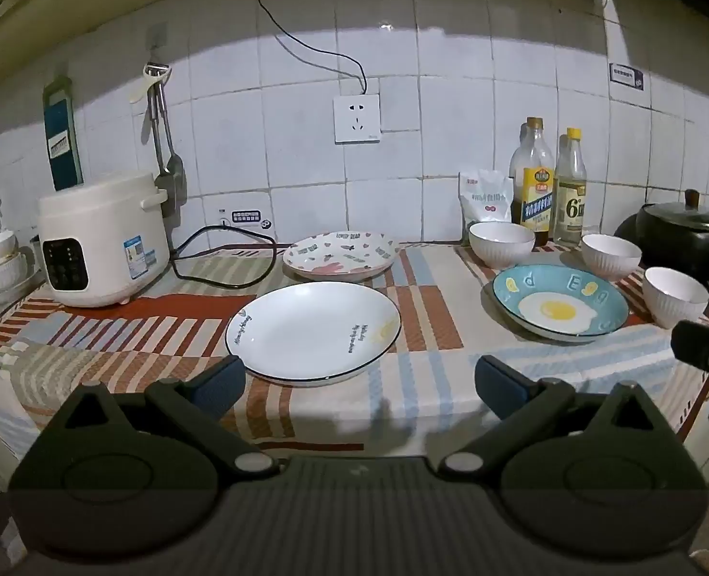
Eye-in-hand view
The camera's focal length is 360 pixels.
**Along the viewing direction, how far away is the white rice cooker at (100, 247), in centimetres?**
approx. 46.2 cm

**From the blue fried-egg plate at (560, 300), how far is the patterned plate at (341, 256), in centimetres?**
approx. 38.5 cm

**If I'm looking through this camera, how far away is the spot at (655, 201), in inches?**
approx. 26.5 in

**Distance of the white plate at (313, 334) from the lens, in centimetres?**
approx. 43.2 cm

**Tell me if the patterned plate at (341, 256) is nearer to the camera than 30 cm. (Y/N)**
N

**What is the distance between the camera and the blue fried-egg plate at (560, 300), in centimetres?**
approx. 45.5 cm

